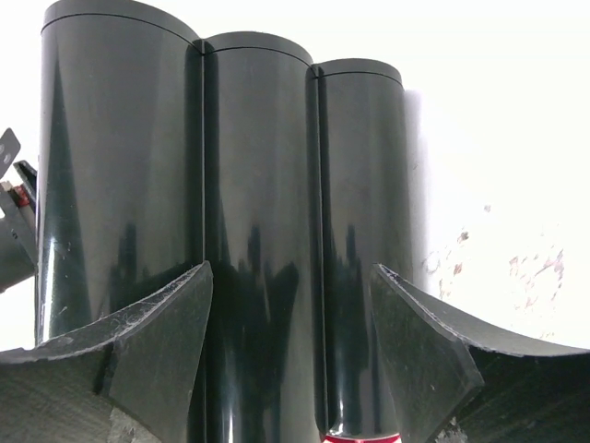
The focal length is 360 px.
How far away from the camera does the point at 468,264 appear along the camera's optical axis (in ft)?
0.59

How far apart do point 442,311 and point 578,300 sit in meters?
0.08

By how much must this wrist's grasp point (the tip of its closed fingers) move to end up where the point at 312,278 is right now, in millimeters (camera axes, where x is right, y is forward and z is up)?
(10, 11, -4)

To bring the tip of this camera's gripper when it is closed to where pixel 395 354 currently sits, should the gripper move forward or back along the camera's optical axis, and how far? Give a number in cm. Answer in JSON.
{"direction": "back", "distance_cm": 3.6}

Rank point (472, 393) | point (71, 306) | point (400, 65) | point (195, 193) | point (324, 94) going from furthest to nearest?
point (400, 65) > point (324, 94) > point (195, 193) > point (71, 306) > point (472, 393)

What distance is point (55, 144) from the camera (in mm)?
129

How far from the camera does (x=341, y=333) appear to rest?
16.3 centimetres

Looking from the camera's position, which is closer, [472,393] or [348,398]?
[472,393]

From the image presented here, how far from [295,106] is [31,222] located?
10.84 inches

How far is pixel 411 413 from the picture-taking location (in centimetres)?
9.8

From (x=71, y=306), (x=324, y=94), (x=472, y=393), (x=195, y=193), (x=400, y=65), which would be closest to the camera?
(x=472, y=393)

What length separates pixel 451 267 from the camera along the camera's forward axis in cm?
18.8

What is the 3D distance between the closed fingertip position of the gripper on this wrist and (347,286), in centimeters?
3.2

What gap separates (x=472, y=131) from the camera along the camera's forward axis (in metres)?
0.18

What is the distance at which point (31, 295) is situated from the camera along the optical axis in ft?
1.90

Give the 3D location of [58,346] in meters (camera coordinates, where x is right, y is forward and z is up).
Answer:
(-0.047, 0.071, -0.025)

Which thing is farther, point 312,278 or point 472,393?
point 312,278

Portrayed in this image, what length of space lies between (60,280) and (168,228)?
41mm

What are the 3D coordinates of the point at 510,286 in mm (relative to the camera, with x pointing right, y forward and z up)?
(97, 159, -29)

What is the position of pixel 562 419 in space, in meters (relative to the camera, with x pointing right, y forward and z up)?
(0.036, 0.048, -0.026)

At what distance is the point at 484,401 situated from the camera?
6.1cm

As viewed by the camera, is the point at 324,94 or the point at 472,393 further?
the point at 324,94

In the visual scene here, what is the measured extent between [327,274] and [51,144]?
0.403 feet

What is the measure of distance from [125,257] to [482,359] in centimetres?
11.4

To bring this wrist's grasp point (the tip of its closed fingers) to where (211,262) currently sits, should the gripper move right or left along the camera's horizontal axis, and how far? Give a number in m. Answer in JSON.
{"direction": "left", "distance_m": 0.032}

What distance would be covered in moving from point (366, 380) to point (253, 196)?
9.5 cm

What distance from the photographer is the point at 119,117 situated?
129 mm
